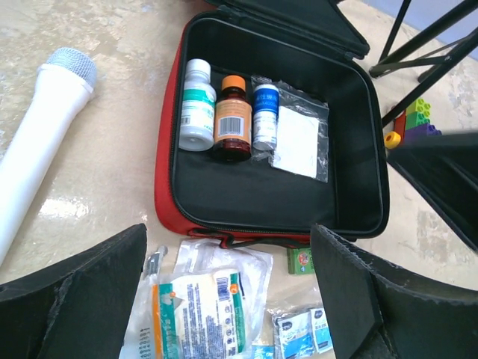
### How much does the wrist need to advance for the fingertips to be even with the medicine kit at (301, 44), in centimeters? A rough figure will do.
Around 27 cm.

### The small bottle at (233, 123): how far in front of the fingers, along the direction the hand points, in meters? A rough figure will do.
Around 0.18 m.

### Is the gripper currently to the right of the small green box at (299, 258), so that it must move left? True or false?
False.

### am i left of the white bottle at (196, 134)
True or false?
False.

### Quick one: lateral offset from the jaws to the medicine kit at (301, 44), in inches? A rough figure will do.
Right: 3 in.

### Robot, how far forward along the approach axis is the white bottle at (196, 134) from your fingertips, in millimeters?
Around 155 mm.

